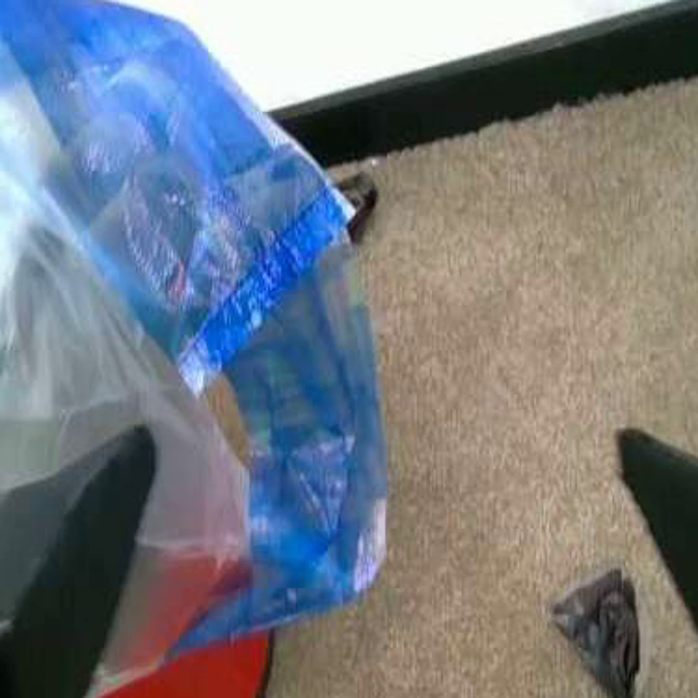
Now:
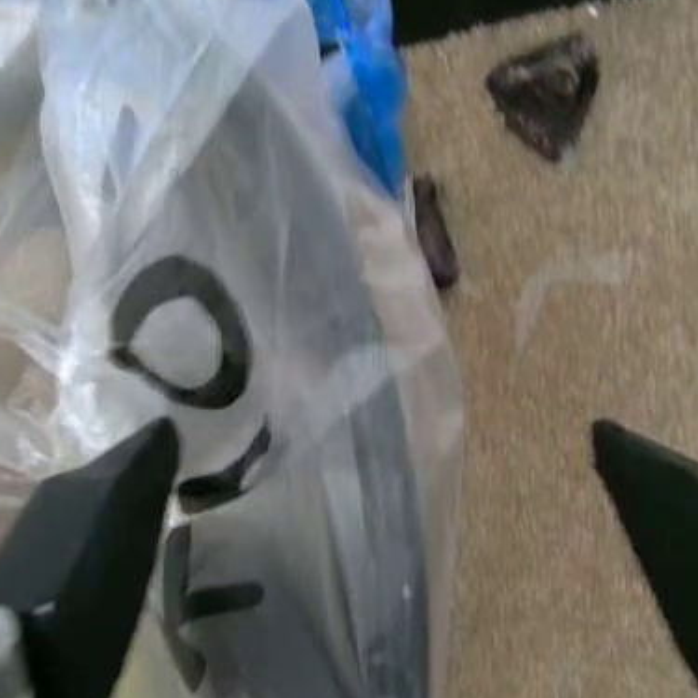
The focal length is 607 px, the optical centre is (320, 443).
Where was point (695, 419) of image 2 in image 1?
[446, 423]
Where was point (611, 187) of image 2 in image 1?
[387, 270]
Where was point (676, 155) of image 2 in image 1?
[432, 247]
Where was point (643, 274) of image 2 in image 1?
[408, 326]
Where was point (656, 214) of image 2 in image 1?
[418, 286]
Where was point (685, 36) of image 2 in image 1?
[438, 174]
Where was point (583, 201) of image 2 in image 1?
[367, 281]
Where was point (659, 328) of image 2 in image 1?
[420, 361]
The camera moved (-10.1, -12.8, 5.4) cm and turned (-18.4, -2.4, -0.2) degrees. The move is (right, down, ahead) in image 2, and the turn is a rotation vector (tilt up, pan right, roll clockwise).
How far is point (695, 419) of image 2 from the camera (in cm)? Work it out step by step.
Same point in image 1: (446, 423)
Lens distortion: small
With the camera's turn undone = (446, 423) rotated by (18.4, 2.4, 0.2) degrees = (483, 218)
Disparity in x = 483 - 695 = -212 px
Pixels from centre = 483 - 320 = 163 px
Depth = (focal length * move right - pixels from centre * move ahead) / disparity = (607 * (-10.1) - 163 * 5.4) / (-212) = (-6130.7 - 880.2) / (-212) = -7010.9 / (-212) = 33.1 cm
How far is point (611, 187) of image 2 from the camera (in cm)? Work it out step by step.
Same point in image 1: (387, 270)
Lens distortion: small, but non-square pixels can throw off triangulation
Depth by eye: about 35.4 cm
